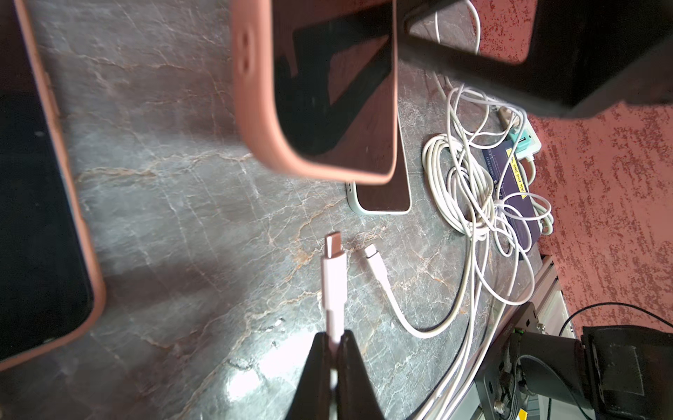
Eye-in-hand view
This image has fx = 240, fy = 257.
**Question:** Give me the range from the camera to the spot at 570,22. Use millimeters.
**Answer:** Approx. 81 mm

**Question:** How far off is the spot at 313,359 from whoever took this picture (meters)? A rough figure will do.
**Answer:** Approx. 0.08 m

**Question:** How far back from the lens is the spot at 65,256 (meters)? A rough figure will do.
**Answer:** Approx. 0.09 m

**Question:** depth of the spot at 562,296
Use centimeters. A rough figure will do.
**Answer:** Approx. 49 cm

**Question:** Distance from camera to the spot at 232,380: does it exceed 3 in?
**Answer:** Yep

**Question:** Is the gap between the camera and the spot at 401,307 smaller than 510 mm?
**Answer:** Yep

